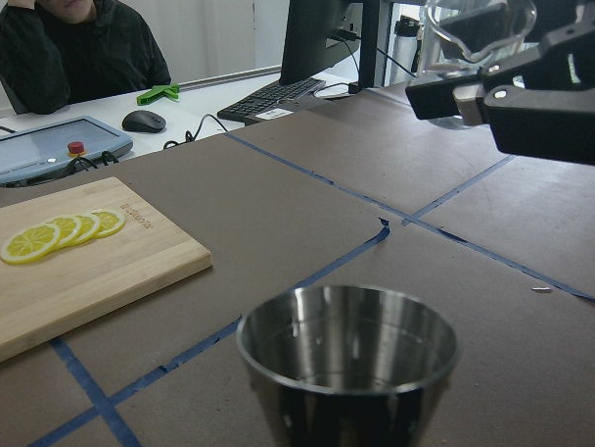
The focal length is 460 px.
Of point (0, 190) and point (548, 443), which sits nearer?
point (548, 443)

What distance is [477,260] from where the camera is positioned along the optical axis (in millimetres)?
496

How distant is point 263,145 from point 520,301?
0.473m

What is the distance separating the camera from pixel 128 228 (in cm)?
50.2

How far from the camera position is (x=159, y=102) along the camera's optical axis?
4.241ft

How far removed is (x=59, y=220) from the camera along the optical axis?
0.493 meters

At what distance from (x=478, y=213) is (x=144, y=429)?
461 mm

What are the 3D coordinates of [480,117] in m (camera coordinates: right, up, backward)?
(0.077, 0.045, -0.190)

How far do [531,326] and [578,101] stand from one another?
12.06 inches

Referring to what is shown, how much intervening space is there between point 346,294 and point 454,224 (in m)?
0.330

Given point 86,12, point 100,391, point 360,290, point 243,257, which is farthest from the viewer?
point 86,12

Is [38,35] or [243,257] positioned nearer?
[243,257]

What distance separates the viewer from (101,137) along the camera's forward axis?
0.973 m

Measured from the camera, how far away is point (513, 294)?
448 mm

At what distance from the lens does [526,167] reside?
2.342 feet

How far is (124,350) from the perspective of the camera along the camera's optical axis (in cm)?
37.7

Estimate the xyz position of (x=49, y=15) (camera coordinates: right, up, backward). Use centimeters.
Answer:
(-67.2, 56.4, -123.3)

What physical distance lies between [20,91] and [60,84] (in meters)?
0.097

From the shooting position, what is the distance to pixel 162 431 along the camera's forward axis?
314 mm

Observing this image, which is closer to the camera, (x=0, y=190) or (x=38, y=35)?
(x=0, y=190)

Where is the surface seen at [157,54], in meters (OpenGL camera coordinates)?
(-0.482, 0.580, -1.567)

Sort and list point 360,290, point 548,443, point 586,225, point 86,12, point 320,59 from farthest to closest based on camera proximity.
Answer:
point 86,12 > point 320,59 > point 586,225 > point 548,443 > point 360,290

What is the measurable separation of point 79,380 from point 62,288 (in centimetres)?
10.1
